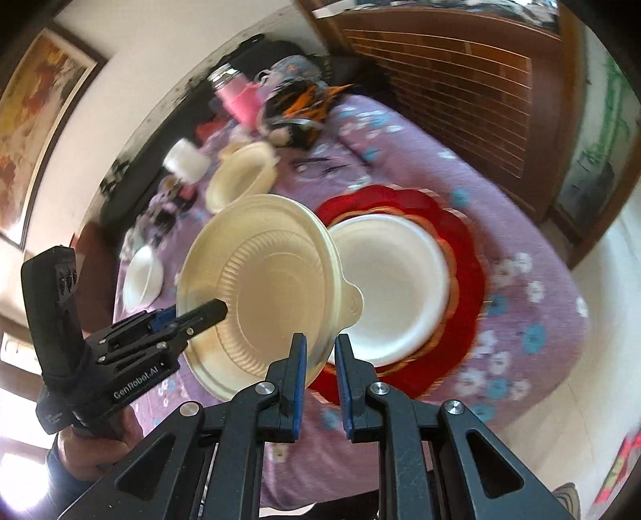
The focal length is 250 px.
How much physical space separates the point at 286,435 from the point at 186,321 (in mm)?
123

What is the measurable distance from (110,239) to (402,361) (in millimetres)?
2088

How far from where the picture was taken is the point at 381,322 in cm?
21.5

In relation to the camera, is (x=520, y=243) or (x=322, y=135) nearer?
(x=520, y=243)

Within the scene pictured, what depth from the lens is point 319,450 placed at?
198 millimetres

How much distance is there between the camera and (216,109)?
0.50 metres

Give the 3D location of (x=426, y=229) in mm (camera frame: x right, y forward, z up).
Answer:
(102, 210, 43)

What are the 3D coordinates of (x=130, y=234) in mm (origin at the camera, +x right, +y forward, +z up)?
(-607, 625, 135)

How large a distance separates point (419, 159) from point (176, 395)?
1.649 feet

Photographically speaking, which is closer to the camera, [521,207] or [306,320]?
[306,320]

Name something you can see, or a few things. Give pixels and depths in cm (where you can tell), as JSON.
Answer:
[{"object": "cream bowl", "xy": [265, 292], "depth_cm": 18.8}, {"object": "small white bowl", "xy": [142, 278]}]

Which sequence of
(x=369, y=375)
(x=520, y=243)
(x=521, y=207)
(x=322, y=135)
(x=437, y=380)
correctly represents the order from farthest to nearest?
(x=521, y=207)
(x=322, y=135)
(x=520, y=243)
(x=437, y=380)
(x=369, y=375)

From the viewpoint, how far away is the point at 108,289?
4.234 feet

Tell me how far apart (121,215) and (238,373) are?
1864mm

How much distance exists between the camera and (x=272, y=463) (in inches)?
8.18

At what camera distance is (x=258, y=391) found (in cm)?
7.7

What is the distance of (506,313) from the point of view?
0.546ft

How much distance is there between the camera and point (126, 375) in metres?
0.09
